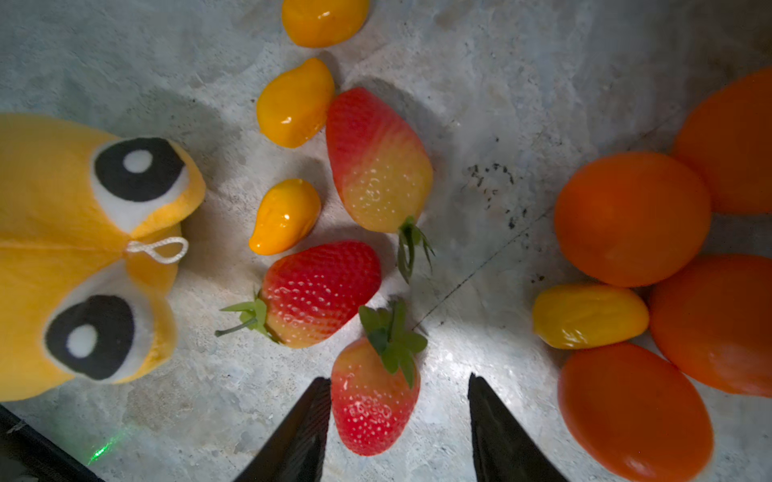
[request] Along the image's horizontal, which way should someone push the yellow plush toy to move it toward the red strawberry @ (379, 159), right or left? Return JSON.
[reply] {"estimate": "right"}
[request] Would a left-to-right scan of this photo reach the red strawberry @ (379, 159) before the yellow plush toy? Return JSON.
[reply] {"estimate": "no"}
